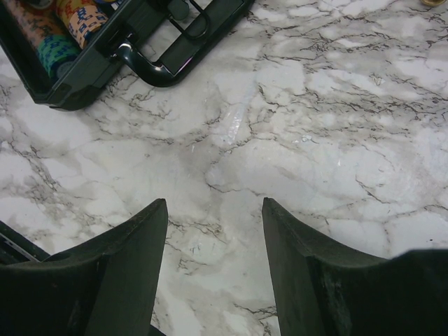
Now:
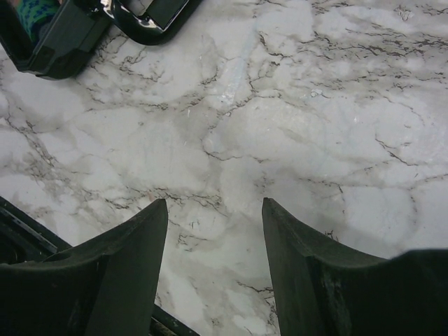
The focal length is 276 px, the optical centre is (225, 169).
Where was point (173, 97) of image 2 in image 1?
[179, 133]
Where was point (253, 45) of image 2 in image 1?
[253, 94]
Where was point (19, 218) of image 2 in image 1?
[12, 239]
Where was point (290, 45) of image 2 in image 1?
[284, 96]
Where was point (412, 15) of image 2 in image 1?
[383, 81]
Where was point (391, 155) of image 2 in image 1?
[368, 193]
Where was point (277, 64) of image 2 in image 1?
[273, 111]
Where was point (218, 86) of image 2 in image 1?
[220, 126]
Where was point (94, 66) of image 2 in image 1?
[104, 100]
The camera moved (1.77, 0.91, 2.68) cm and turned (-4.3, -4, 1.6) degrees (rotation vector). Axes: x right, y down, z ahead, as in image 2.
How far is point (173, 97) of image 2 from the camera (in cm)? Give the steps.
Same point in image 1: (179, 133)
Lens distortion: small
With the camera's turn undone = (179, 133) rotated by (4.3, 4, -1.6) degrees = (197, 113)
Parallax in x = 197 - 173 = 24 px
Pixels from centre = 197 - 225 = -28 px
Depth = (focal length · move right - pixels from centre · move ahead) / parallax = (276 · 1.77 - (-28) · 2.68) / 24 = (488.52 - (-75.04)) / 24 = 563.56 / 24 = 23.5 cm
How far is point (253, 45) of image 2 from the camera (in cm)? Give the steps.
Same point in image 1: (253, 94)
Lens distortion: small
With the camera's turn undone = (253, 94) rotated by (4.3, 4, -1.6) degrees = (271, 69)
Parallax in y = 69 - 45 = 24 px
Pixels from centre = 69 - 169 = -100 px
Depth = (focal length · move down - pixels from centre · move ahead) / parallax = (276 · 0.91 - (-100) · 2.68) / 24 = (251.16 - (-268)) / 24 = 519.16 / 24 = 21.6 cm
